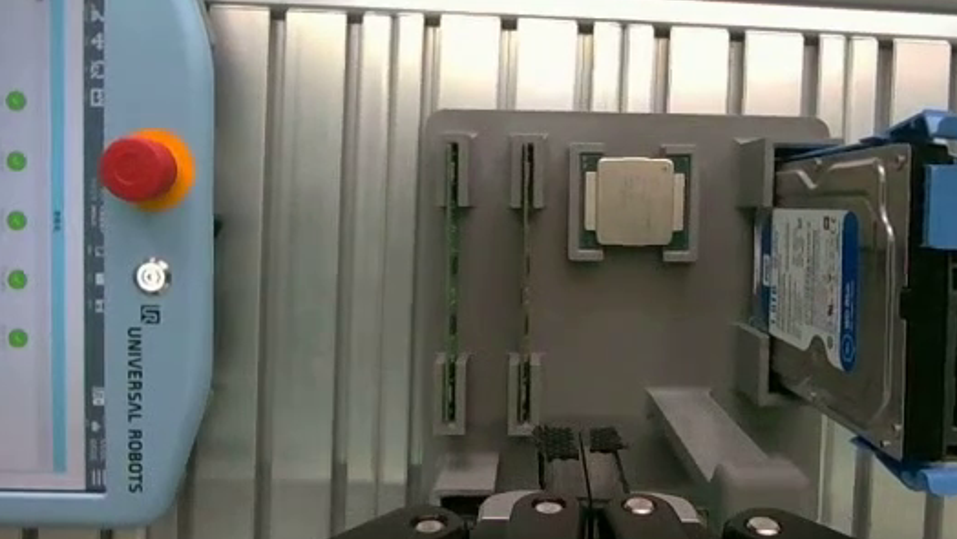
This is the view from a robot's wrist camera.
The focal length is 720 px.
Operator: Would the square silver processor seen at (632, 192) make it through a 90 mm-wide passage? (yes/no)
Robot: Yes
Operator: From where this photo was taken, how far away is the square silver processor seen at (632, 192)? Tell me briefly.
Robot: About 355 mm from the camera.
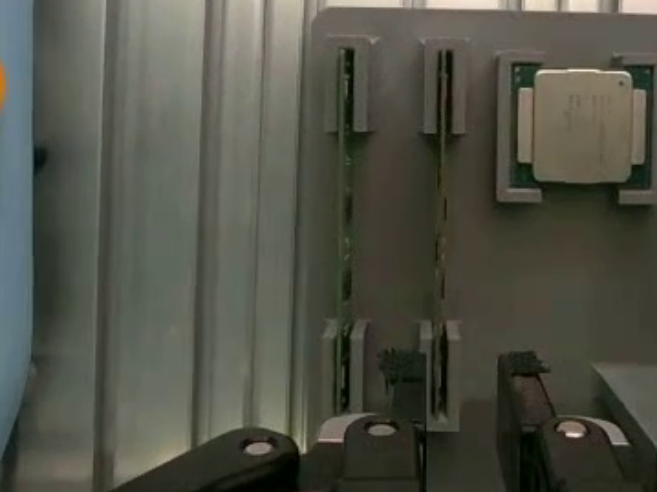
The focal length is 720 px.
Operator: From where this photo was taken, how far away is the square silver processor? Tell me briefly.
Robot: About 274 mm from the camera.
